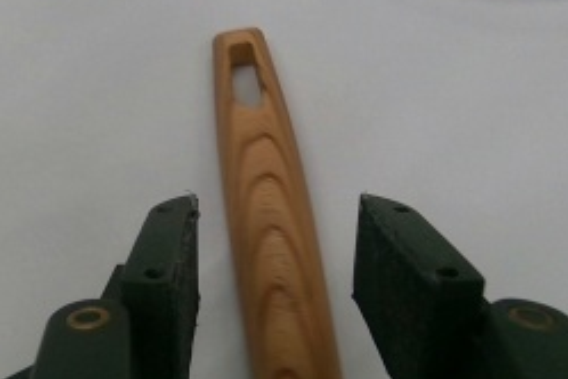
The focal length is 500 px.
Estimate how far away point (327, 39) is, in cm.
16.3
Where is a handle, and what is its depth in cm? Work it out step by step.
Position in the image: (268, 197)
Edges: (234, 263), (317, 249)
Span in the image = √((317 - 234)² + (263 - 249)²) = 84 px
Physical span ≈ 2.3 cm
Distance from the camera = focal length · physical span / span in the image = 500 · 2.3 / 84 = 13.7 cm
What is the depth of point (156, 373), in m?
0.075
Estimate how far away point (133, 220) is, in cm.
15.1
